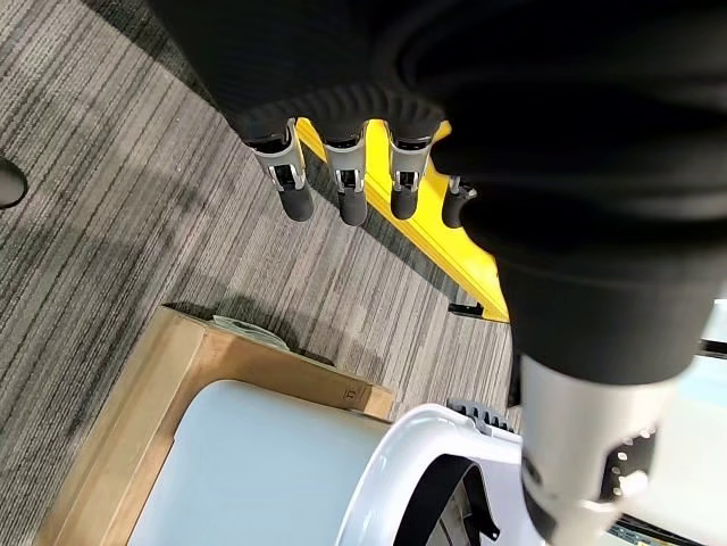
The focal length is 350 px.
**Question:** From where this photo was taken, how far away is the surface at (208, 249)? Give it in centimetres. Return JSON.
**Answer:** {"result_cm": 49.3}

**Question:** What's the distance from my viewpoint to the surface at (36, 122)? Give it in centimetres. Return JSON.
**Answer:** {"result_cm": 37.2}

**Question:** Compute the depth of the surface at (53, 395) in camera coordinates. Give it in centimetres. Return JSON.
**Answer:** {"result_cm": 39.3}

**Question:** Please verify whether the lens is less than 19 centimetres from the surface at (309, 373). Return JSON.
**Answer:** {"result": false}

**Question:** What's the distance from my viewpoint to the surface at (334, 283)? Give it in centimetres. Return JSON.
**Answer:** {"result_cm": 66.1}

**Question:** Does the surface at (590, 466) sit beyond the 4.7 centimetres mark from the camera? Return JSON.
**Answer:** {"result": true}

